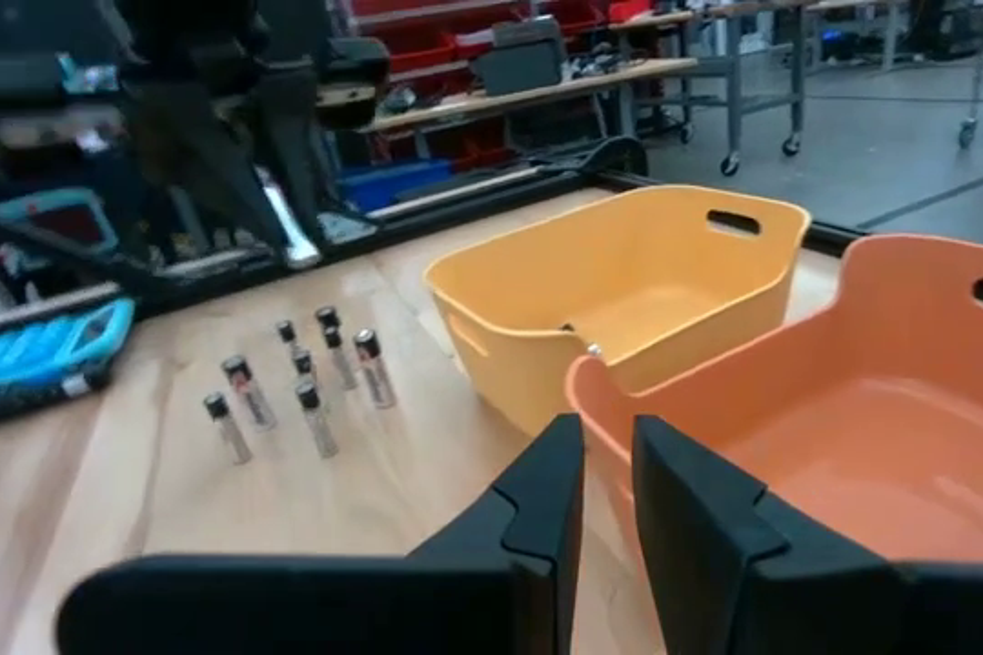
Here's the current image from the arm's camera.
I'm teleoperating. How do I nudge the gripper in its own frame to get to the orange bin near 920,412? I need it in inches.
Right 6.6 in, then down 3.2 in, then forward 6.1 in

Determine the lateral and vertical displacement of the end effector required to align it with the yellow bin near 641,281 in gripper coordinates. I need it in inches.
Right 2.1 in, then down 2.5 in

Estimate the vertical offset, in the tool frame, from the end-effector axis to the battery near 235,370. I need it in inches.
Down 3.5 in

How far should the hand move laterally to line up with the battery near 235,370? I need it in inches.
Left 7.8 in

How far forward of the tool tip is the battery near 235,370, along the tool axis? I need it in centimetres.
22.0 cm

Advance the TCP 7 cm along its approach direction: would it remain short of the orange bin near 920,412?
Yes

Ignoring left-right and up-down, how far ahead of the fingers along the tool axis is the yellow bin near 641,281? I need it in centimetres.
32.6 cm

